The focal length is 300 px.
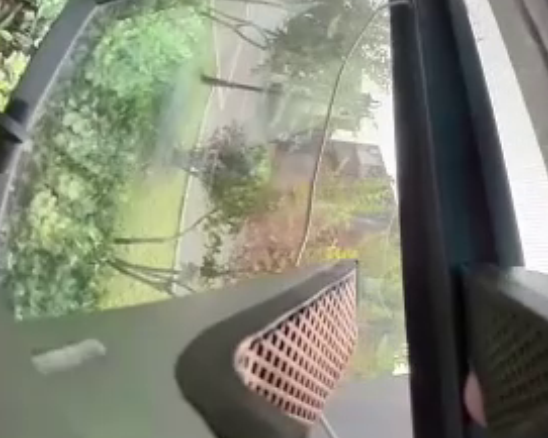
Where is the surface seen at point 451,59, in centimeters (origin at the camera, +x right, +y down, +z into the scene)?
(7.3, -6.6, 10.3)

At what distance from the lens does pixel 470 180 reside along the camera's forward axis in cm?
10.0

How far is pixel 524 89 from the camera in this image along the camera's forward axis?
0.703 ft

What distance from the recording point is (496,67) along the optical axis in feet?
0.78

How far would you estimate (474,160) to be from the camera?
100 mm

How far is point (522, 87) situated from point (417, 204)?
9.84 inches

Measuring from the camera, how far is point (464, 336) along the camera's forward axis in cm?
9.7

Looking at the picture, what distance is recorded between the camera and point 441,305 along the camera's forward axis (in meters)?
0.10

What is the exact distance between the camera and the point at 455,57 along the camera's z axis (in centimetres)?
10.2

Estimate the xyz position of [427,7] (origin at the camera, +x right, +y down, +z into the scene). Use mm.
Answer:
(66, -98, 108)

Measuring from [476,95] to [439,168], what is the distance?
3.7cm

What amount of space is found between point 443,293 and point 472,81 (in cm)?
8.7

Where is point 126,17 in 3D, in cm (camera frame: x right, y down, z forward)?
(-30.5, -33.7, 51.6)

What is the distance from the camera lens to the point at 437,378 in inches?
3.79

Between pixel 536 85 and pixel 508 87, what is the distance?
3.4cm

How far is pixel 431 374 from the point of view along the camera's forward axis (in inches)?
3.86
